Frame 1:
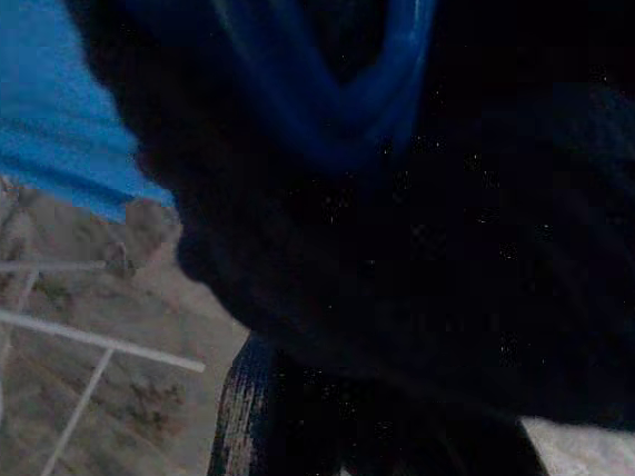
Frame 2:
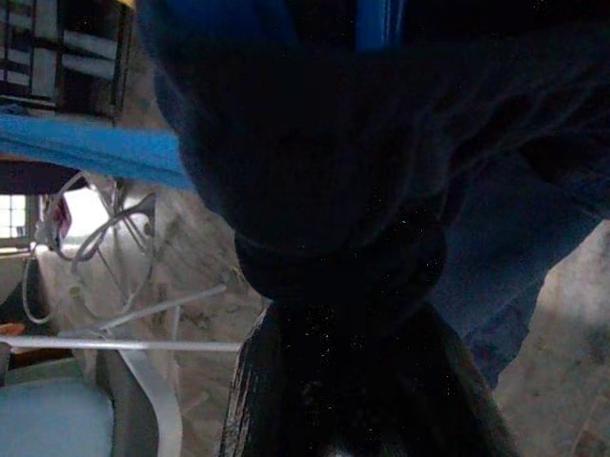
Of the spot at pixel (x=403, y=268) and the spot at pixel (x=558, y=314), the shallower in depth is the spot at pixel (x=403, y=268).
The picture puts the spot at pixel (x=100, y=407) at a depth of 83.5 cm.
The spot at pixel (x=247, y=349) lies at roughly 6.9 cm from the camera.
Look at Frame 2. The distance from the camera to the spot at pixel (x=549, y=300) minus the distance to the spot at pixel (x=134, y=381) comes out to -11.1 cm.
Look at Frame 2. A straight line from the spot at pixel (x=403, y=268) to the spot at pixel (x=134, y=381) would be 84.9 cm long.
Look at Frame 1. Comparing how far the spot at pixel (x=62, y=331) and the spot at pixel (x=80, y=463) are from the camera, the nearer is the spot at pixel (x=62, y=331).
